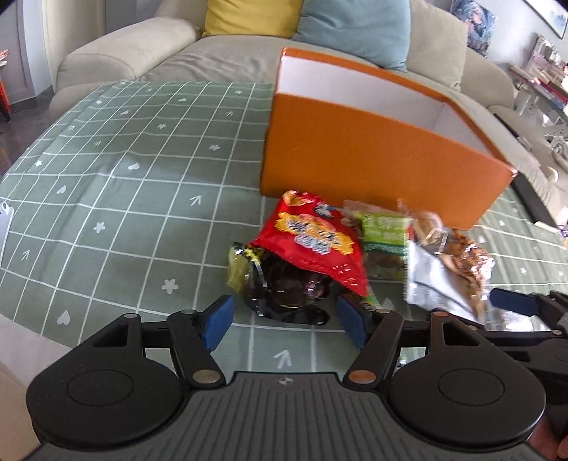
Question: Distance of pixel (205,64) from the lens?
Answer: 52.7 cm

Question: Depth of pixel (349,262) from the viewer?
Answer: 20.1 cm

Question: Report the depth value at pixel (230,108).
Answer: 39.7 cm

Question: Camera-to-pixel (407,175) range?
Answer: 24.3 cm

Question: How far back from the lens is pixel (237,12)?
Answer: 73.2 cm

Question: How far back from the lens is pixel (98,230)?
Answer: 21.9 cm

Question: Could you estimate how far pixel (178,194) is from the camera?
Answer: 26.4 cm

